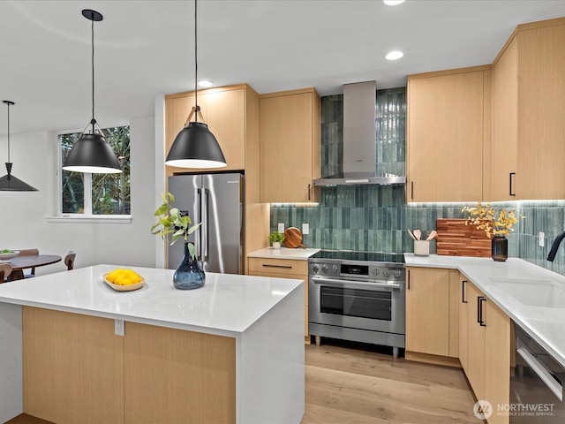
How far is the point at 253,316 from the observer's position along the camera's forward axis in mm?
1415

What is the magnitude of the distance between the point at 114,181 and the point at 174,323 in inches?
165

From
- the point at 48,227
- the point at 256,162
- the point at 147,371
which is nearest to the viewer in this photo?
the point at 147,371

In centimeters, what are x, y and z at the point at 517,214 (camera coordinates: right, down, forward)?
(208, 2, 283)

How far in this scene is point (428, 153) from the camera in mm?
2973

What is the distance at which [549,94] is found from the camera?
213cm

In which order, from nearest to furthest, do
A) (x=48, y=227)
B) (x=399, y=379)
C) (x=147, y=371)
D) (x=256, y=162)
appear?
1. (x=147, y=371)
2. (x=399, y=379)
3. (x=256, y=162)
4. (x=48, y=227)

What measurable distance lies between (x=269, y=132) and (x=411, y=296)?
7.14 ft

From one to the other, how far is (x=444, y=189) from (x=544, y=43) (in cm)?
124

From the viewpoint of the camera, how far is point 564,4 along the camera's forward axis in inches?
76.5

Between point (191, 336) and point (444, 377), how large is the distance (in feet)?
7.19

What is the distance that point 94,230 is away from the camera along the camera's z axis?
190 inches

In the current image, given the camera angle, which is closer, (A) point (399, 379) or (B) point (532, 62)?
(B) point (532, 62)

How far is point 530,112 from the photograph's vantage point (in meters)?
2.17

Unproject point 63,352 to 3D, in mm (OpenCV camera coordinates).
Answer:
(-1257, 802, 1836)

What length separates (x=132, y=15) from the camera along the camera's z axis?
2057 mm

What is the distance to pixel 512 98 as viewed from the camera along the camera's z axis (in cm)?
229

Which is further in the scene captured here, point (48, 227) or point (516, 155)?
point (48, 227)

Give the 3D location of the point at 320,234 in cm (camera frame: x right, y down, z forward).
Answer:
(44, 26, 368)

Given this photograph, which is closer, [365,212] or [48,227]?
[365,212]

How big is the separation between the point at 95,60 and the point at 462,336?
375 centimetres

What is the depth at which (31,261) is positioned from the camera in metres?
3.52

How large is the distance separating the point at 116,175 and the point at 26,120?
1362 mm
